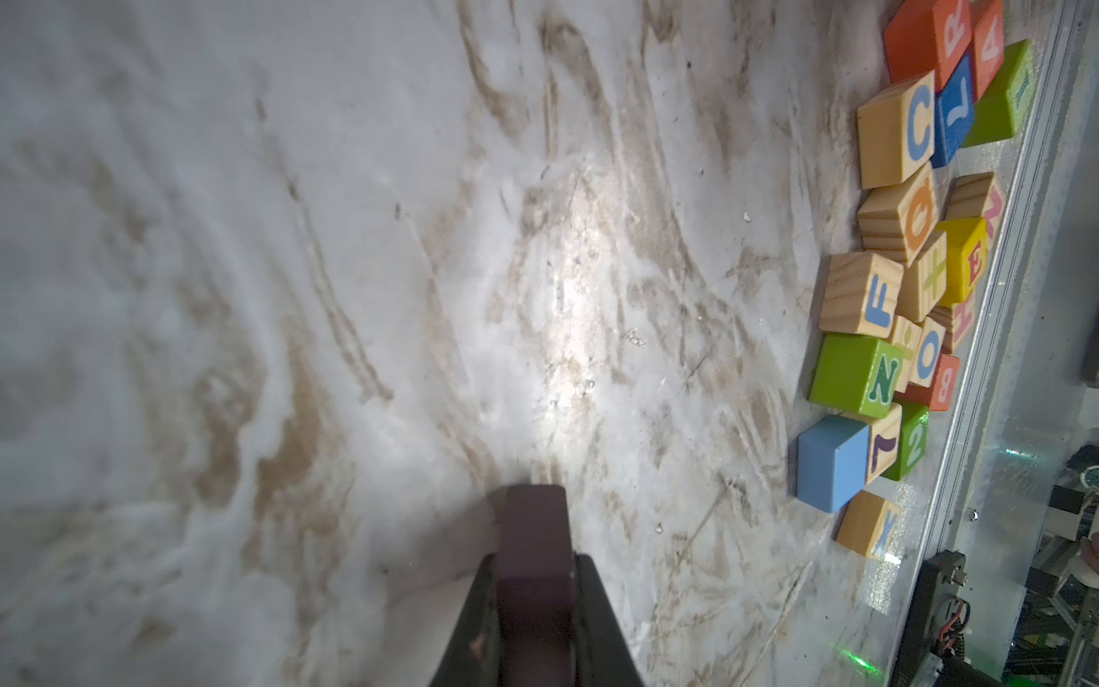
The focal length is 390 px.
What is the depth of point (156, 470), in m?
0.065
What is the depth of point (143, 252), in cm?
6.0
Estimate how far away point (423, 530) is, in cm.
9.0
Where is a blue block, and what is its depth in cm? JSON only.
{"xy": [833, 445], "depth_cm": 15.8}
